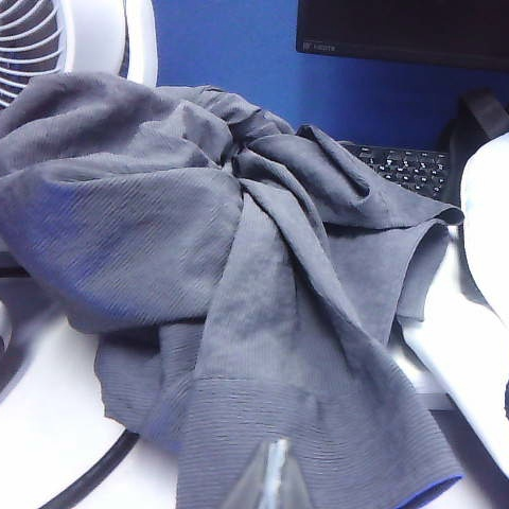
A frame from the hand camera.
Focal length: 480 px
what's the in-plane offset to the white fan @ [49, 44] from the tool tip's line

Left 19.2 cm, then up 4.4 cm

How far the fingers are from the gray clothes @ [220, 277]?

About 16.9 cm

How far is it, along the gripper's heading, from the fingertips to the white fan @ [49, 44]?

About 31.3 cm

